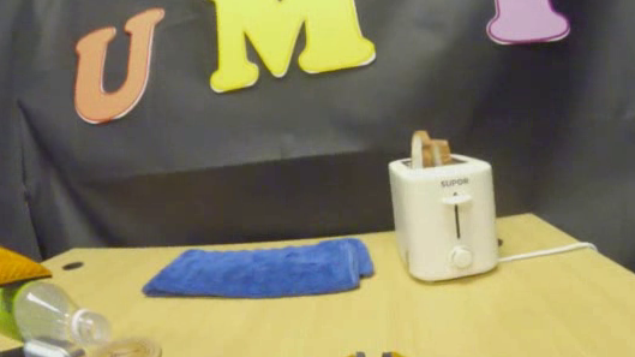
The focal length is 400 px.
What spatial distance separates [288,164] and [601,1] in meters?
0.733

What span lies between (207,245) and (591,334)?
81.4 cm

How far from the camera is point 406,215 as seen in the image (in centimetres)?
52.0

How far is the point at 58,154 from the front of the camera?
1000 mm

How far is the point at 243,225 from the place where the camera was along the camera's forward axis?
0.881 m

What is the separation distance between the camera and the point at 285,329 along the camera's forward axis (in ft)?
1.422

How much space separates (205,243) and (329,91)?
493 millimetres

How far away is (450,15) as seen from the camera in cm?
65.5

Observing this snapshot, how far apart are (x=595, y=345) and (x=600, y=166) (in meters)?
0.486

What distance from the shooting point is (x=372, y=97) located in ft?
2.433

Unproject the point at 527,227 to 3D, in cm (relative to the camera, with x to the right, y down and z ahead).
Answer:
(39.4, 9.9, 66.4)

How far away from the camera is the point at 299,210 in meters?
0.837

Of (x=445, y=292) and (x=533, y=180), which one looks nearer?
(x=445, y=292)

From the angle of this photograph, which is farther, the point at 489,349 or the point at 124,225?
the point at 124,225

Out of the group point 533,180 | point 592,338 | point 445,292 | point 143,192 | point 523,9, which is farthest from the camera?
point 143,192

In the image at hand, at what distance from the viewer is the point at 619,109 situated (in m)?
0.568

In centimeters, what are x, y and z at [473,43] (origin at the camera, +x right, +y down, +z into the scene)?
(27.9, -29.1, 65.6)

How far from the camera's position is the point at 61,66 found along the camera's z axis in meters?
0.990

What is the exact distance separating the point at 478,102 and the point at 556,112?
0.155m

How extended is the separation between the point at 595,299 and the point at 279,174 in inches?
25.19

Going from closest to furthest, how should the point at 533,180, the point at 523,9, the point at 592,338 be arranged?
the point at 592,338 → the point at 523,9 → the point at 533,180

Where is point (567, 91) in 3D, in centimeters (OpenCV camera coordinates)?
(45.7, -19.7, 61.9)

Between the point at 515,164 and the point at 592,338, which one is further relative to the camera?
the point at 515,164
